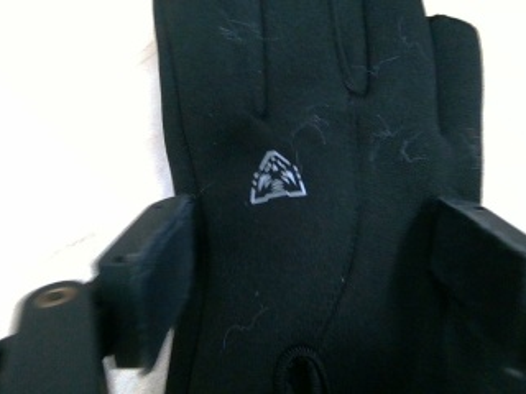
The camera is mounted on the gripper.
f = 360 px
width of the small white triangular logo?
12 millimeters.
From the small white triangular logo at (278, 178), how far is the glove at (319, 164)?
11 millimeters.
